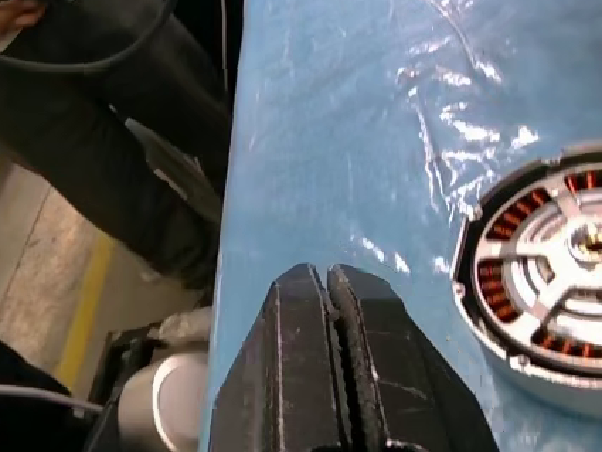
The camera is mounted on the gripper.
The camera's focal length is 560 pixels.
[request] Please compare the point at (x=172, y=220) and the point at (x=529, y=393) and say which is nearer to the camera.
[reply] Of the point at (x=172, y=220) and the point at (x=529, y=393), the one in front from the camera's view is the point at (x=529, y=393).
[request] Estimate how far from the lens the point at (x=538, y=223) is. (in cm)
[reply] The point at (x=538, y=223) lies at roughly 20.4 centimeters from the camera.
[request] For the point at (x=298, y=145) and the point at (x=354, y=295), how much farther from the camera is the first? (in cm)
[reply] Along the optical axis, the point at (x=298, y=145) is offset behind the point at (x=354, y=295) by 26.4 centimeters.
[request] What's the 3D distance the point at (x=172, y=220) to the point at (x=135, y=238)? (in cm)
[reply] As the crow flies, the point at (x=172, y=220) to the point at (x=135, y=238) is 7.9 centimeters.
[request] please estimate depth for the point at (x=475, y=311)
(in cm)
[reply] The point at (x=475, y=311) sits 19.2 centimeters from the camera.
